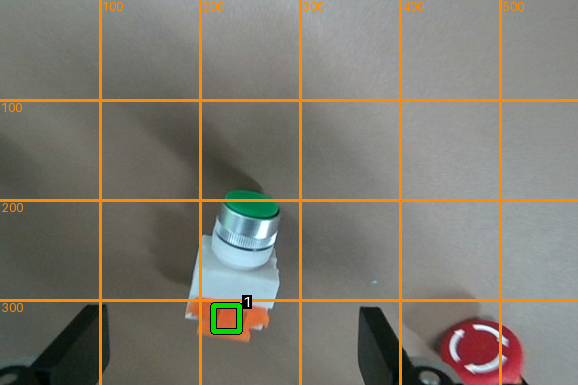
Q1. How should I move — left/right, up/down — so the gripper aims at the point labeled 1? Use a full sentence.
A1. The sideways and vertical offset from the gripper's axis to the point labeled 1 is 0.5 cm left and 1.2 cm down.

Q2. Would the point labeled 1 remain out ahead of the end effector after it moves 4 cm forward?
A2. No.

